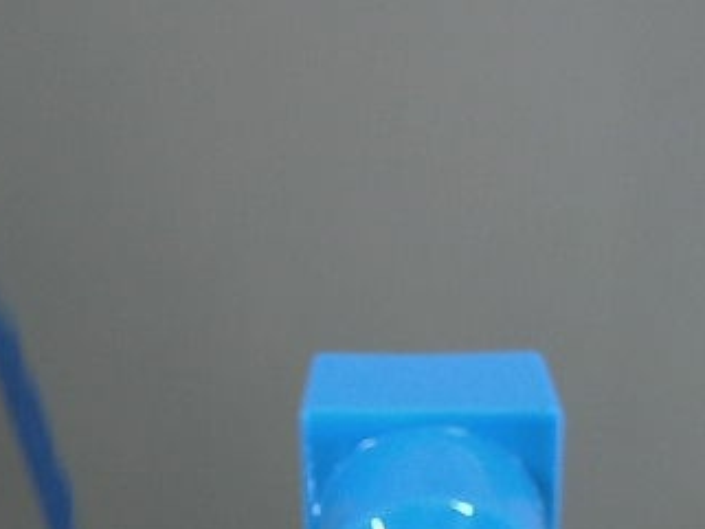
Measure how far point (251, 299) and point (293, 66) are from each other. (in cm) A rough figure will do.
My estimate is 7 cm.

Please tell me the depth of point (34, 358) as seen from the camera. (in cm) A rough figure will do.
About 30 cm from the camera.

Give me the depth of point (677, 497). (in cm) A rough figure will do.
Close to 32 cm.

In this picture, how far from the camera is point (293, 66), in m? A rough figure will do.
I'd say 0.31 m.

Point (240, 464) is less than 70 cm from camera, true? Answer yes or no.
Yes.

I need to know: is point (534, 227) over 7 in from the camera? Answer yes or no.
Yes.

